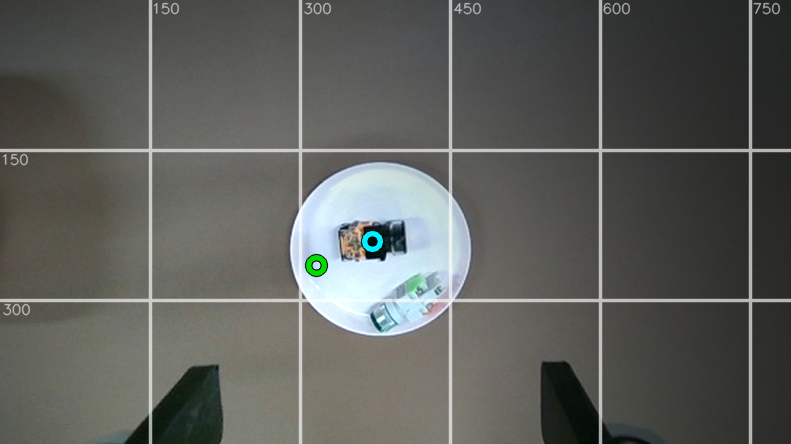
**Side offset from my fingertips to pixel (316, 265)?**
0.090 meters left

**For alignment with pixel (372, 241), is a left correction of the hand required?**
yes

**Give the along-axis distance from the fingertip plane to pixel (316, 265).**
0.403 meters

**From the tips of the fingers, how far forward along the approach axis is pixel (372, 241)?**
0.372 meters

